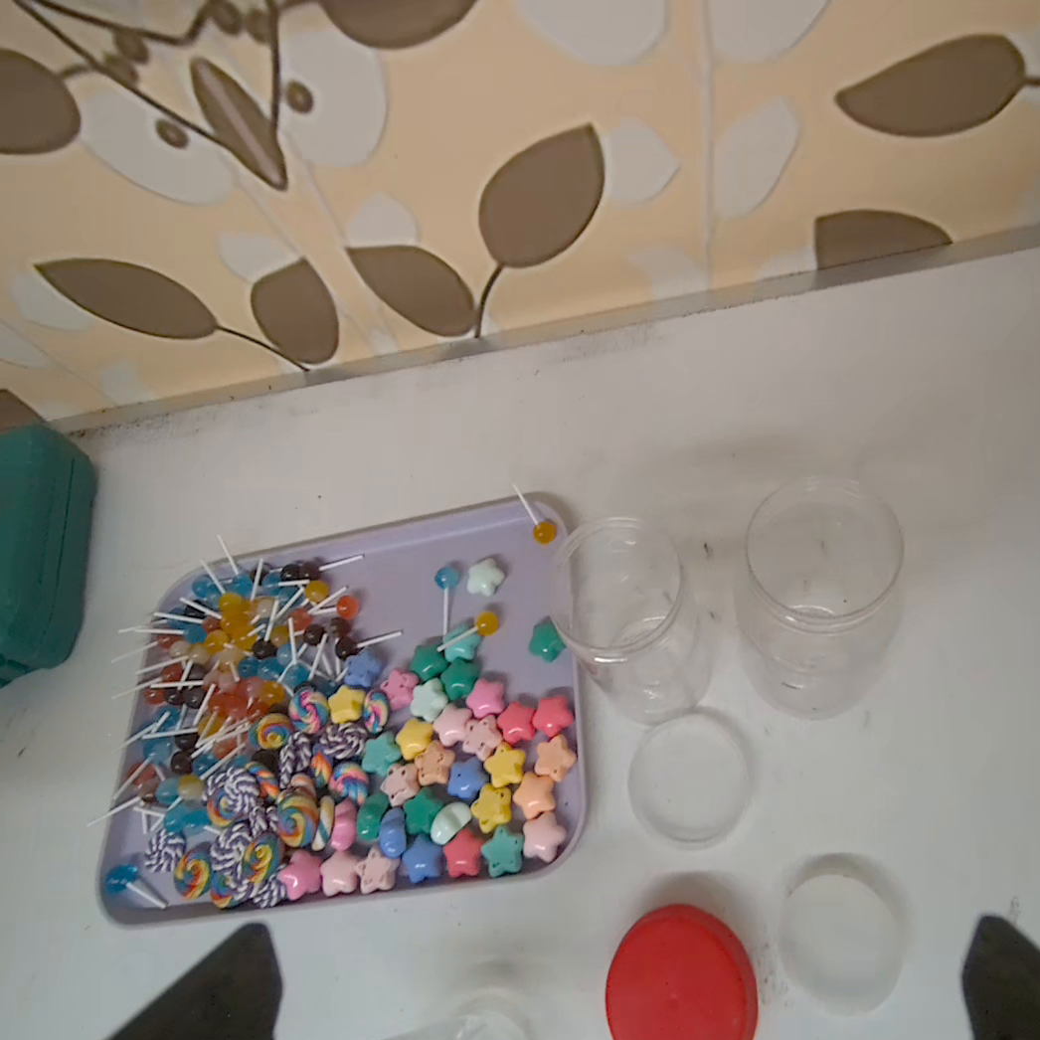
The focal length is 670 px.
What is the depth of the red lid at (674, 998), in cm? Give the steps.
Real span ~ 6.9 cm
Endpoints: (605, 998), (759, 998)
Apparent span = 759 - 605 = 154 px
Depth = focal length * real span / apparent span = 670 * 6.9 / 154 = 30.0 cm
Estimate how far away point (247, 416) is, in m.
0.577
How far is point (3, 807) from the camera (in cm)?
46.3
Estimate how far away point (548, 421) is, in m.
0.497
